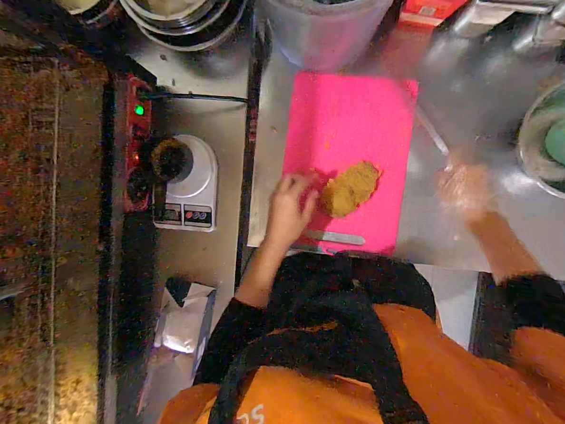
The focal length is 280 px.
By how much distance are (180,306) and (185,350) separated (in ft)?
0.28

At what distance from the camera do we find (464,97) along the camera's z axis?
63.4 centimetres

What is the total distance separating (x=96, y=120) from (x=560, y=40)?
0.76m

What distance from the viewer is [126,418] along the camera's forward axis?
1.581 ft

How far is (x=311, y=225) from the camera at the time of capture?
0.58m

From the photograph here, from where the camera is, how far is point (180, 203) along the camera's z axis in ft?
1.78

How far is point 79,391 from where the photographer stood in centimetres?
47.5

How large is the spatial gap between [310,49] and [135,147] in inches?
14.30

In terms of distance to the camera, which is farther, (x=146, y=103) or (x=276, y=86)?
(x=276, y=86)

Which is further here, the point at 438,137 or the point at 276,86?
the point at 438,137

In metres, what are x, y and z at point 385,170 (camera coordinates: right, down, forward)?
(0.212, -0.084, 0.573)

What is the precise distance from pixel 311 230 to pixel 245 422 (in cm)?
38.4

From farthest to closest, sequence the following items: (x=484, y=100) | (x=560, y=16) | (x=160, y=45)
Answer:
(x=484, y=100) > (x=160, y=45) > (x=560, y=16)

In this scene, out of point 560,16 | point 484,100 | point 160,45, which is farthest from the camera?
point 484,100

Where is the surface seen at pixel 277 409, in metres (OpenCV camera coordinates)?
(-0.004, 0.171, 0.242)

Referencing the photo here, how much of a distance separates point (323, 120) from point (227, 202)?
0.863ft

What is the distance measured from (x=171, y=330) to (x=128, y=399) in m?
0.12

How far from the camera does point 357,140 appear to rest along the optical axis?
584mm

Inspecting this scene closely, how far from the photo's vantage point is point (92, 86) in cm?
42.9

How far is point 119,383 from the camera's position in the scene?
1.574ft

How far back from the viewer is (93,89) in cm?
43.0

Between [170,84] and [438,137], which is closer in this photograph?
[170,84]

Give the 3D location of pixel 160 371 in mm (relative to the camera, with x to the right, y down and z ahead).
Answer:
(-229, 300, 523)
